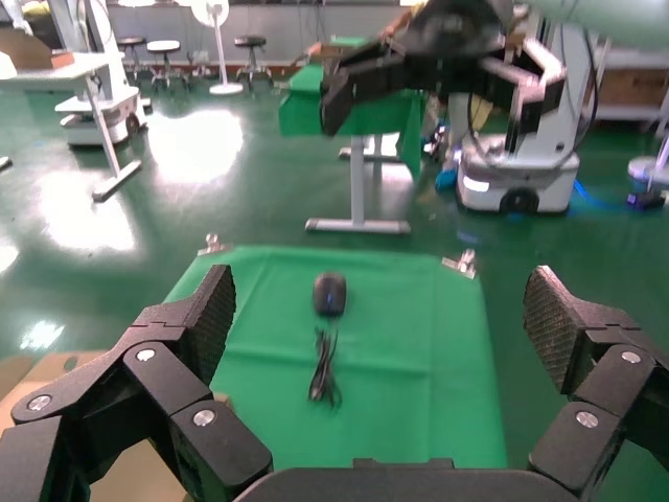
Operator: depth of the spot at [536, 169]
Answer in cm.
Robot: 218.2 cm
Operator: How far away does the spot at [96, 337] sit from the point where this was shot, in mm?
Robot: 1565 mm
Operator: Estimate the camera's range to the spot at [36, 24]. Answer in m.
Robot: 2.371 m
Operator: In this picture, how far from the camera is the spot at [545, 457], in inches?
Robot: 2.9 in
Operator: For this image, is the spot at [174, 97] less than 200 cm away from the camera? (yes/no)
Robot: no
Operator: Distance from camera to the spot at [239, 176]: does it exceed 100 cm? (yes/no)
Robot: yes
